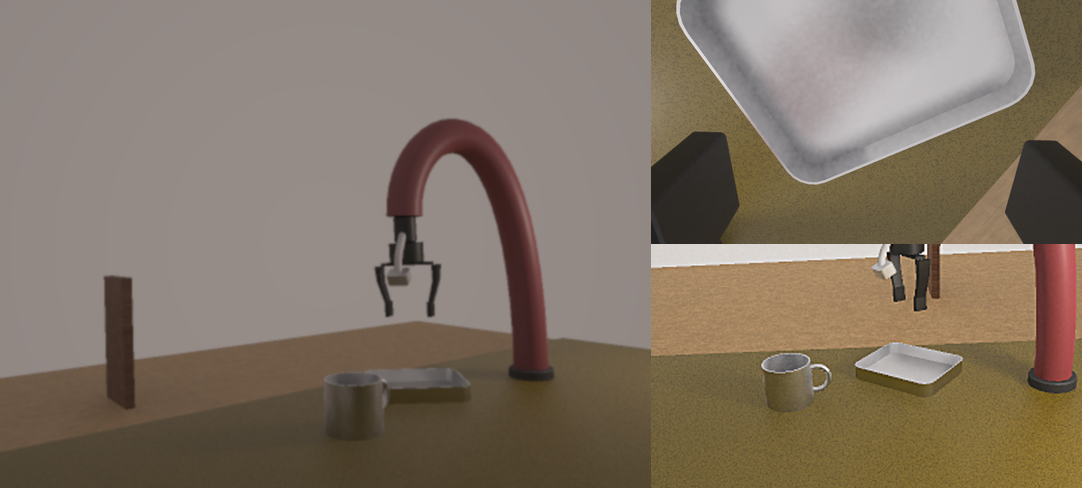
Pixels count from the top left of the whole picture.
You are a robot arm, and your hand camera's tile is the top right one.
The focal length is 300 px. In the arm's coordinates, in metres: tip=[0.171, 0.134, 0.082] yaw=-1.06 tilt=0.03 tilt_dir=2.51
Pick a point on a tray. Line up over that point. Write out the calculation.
Tray: pixel (859, 71)
Going straight down, the gripper lands at: (877, 56)
Gap right in the picture ≈ -0.012 m
Gap up in the picture ≈ -0.012 m
Picture right, in the arm's axes = (cos(yaw), sin(yaw)) = (cos(-1.06), sin(-1.06)) = (0.489, -0.872)
Picture up, in the arm's axes = (-sin(yaw), cos(yaw)) = (0.872, 0.489)
Move = gap right × picture right + gap up × picture up = -0.012 × (0.489, -0.872) + (-0.012) × (0.872, 0.489) = (-0.016, 0.005) m
Target = tip + move = (0.171, 0.134) + (-0.016, 0.005) = (0.155, 0.139) m
Length of the move = √((-0.016)² + 0.005²) = 0.017 m
Lined up before the move (within 0.02 m)? 0.017 < 0.02, so yes
